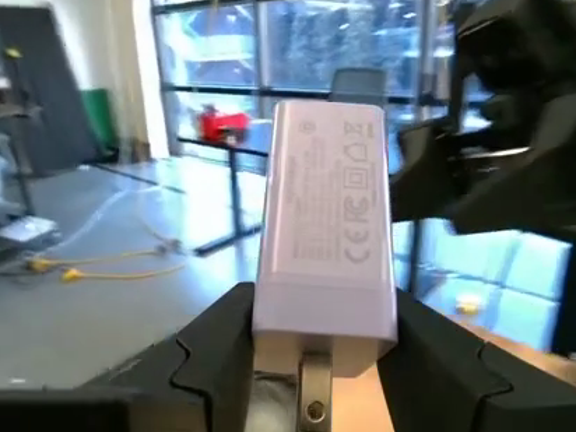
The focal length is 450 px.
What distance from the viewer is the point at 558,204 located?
20.1 cm

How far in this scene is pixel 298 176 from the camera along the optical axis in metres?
0.10

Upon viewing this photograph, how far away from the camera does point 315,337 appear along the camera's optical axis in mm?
85

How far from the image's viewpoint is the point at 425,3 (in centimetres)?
337.6

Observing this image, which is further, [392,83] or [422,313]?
[392,83]

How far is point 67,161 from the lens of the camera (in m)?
4.60

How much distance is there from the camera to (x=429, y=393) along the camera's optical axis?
0.07 metres

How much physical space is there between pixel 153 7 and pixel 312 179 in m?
5.87

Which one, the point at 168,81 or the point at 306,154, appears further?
the point at 168,81

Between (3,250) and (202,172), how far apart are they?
2343 millimetres

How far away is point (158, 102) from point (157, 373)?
18.993 ft

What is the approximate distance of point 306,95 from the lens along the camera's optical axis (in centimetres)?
434.8

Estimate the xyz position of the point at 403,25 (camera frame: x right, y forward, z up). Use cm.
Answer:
(90.0, 359.6, 148.9)

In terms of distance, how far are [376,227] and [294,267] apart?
20 millimetres

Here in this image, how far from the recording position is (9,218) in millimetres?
3348

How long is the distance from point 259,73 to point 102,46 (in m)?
1.89

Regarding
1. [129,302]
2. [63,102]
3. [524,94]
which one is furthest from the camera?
[63,102]

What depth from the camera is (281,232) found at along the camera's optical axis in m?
0.09

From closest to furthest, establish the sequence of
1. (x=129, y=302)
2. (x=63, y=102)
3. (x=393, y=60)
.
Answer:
1. (x=129, y=302)
2. (x=393, y=60)
3. (x=63, y=102)

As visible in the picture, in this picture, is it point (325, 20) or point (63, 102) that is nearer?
point (325, 20)

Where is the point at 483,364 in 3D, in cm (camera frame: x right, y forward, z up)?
(2.9, 6.7, -2.2)

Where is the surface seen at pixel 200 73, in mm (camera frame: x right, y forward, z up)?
(-990, 5093, 1609)

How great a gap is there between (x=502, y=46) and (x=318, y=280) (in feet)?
0.70
